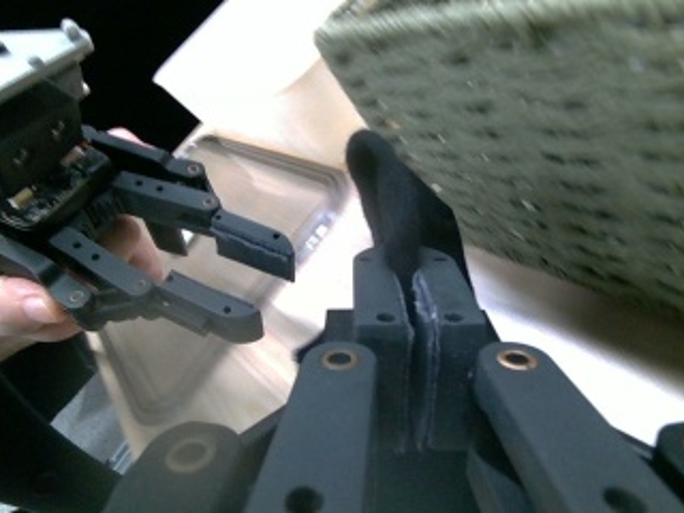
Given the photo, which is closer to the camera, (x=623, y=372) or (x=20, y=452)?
(x=623, y=372)

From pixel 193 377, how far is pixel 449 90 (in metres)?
0.228

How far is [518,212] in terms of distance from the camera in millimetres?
167

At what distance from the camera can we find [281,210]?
0.340 meters

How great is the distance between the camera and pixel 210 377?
0.277 meters

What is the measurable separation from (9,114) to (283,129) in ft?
0.576

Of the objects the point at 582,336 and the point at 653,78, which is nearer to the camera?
the point at 653,78

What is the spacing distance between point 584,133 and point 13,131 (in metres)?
0.195

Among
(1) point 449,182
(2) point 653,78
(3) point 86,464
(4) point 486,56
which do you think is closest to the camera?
(2) point 653,78

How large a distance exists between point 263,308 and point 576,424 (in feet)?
0.791

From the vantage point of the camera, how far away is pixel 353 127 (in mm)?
302

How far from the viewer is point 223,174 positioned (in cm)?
43.7

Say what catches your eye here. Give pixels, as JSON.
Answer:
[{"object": "cloth", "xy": [392, 208]}]

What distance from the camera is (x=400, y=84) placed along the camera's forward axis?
152 millimetres

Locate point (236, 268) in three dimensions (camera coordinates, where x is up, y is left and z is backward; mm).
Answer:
(-8, 74, -330)

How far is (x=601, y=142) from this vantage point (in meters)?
0.113

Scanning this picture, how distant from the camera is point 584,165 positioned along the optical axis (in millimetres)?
124

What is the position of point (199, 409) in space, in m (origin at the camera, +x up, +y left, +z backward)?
(-0.087, 0.080, -0.266)
